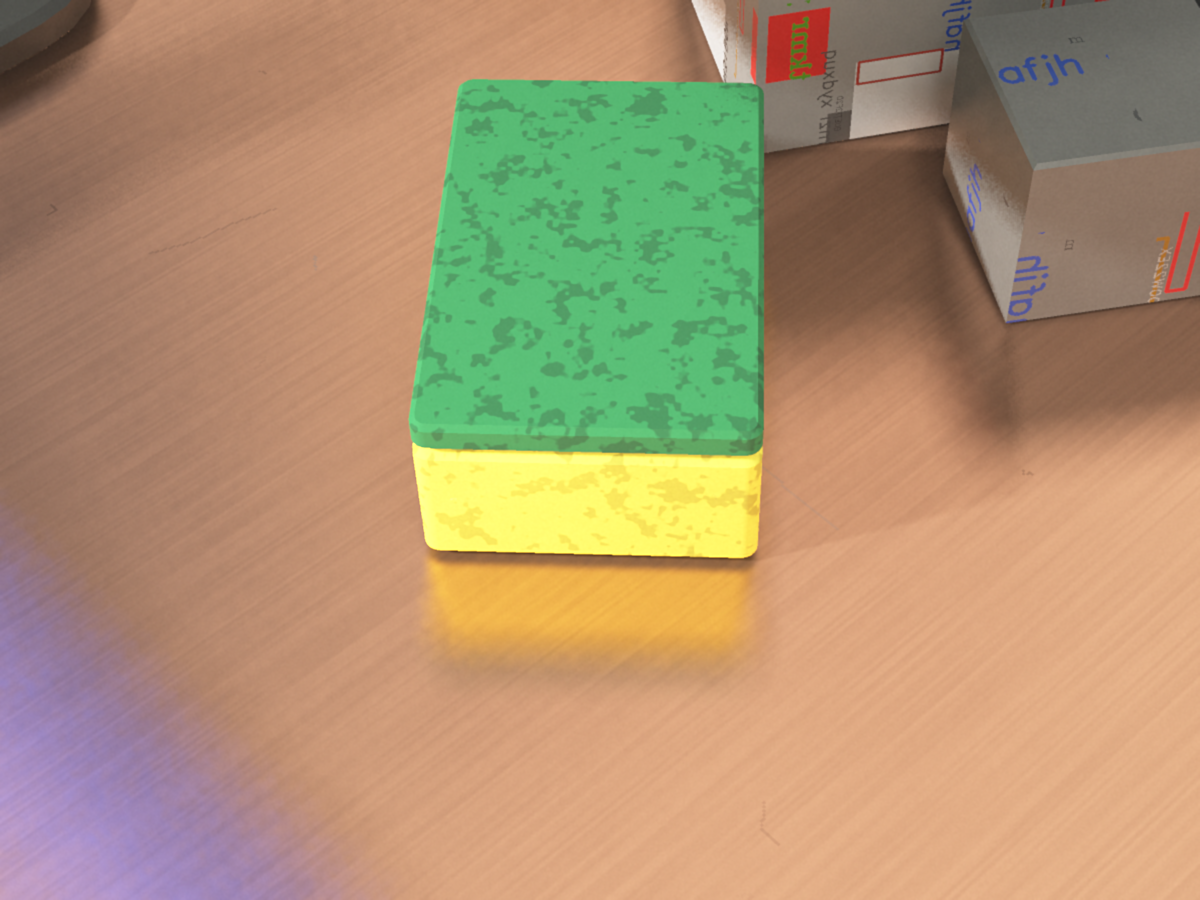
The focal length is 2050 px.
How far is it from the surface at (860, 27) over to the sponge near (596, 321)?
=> 0.098 m
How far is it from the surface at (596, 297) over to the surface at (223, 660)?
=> 0.087 m
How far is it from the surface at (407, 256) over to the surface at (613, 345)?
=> 0.078 m
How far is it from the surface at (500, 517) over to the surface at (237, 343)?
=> 0.075 m
